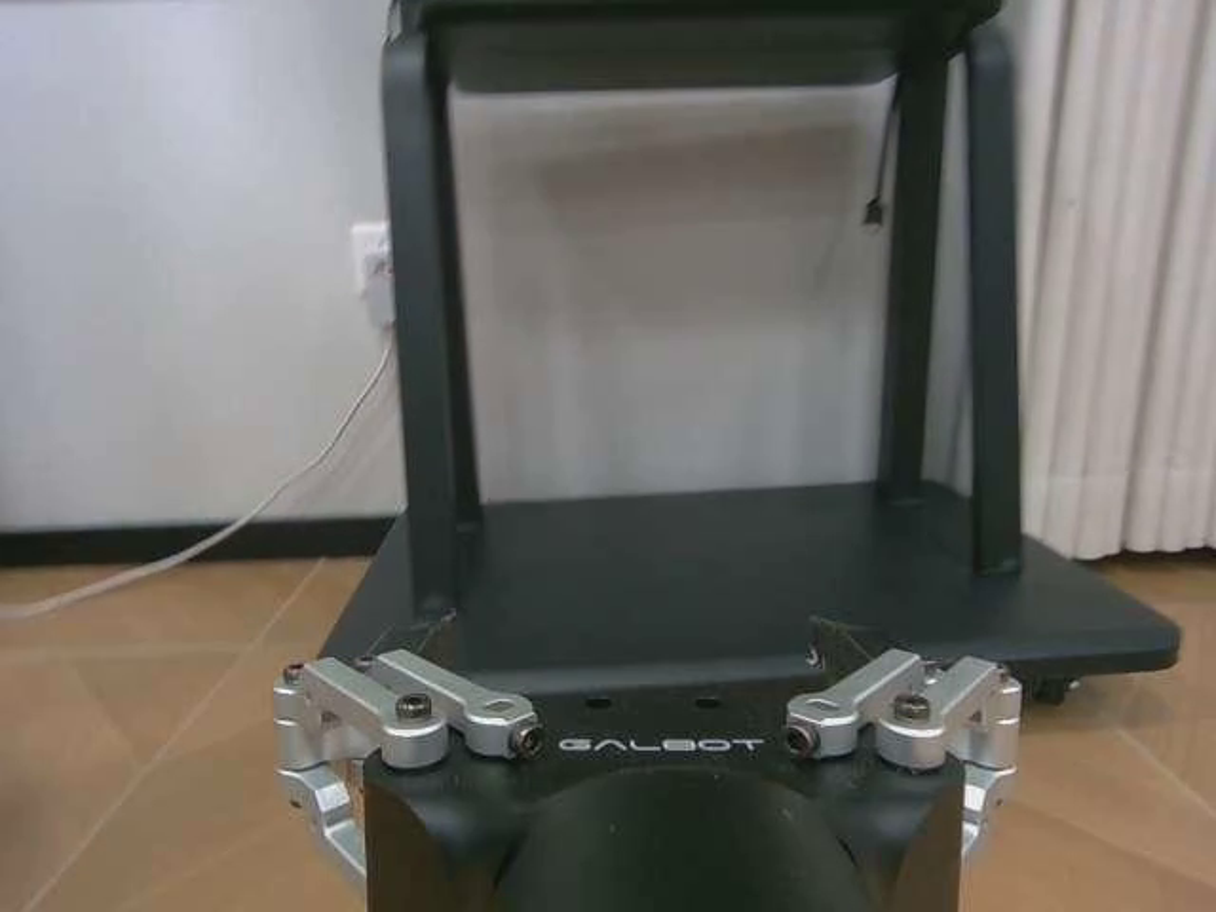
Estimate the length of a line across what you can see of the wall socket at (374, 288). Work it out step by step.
Real size ≈ 12.5 cm
Edge pixels: (368, 223), (378, 326)
Size in pixels = √((378 − 368)² + (326 − 223)²) = 103 px
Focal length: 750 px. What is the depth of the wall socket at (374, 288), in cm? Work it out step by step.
Depth = focal length × real size / size in pixels = 750 × 12.5 / 103 = 91.0 cm
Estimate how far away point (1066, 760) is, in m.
0.570
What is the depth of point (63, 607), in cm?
89.3
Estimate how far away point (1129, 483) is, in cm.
85.3
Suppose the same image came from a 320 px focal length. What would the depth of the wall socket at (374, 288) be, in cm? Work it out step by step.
Depth = focal length × real size / size in pixels = 320 × 12.5 / 103 = 38.8 cm
